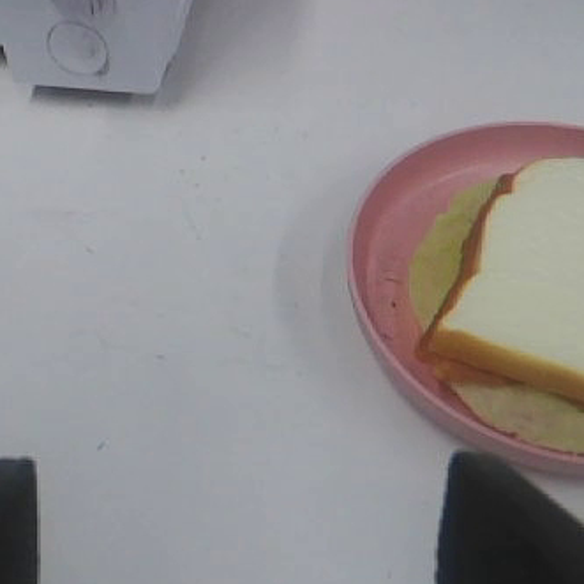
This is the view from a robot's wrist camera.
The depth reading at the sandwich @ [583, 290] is 395 millimeters.
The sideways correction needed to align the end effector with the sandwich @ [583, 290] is 160 millimeters to the right.
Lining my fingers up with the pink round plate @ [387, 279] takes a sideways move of 86 millimeters to the right.
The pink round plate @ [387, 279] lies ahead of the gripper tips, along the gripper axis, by 331 millimeters.
